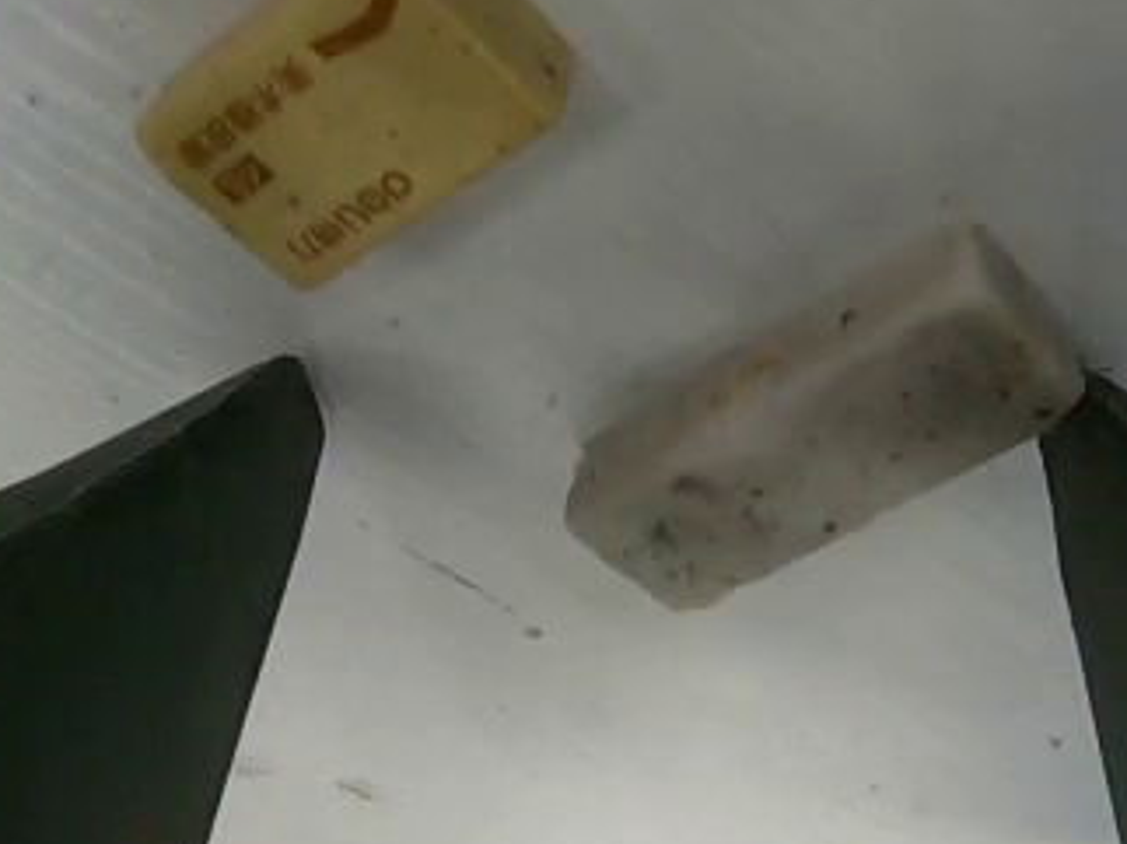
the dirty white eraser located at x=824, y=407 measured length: 5.6 centimetres
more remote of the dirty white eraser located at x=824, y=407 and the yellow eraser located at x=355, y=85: the dirty white eraser
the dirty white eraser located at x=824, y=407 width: 2.4 centimetres
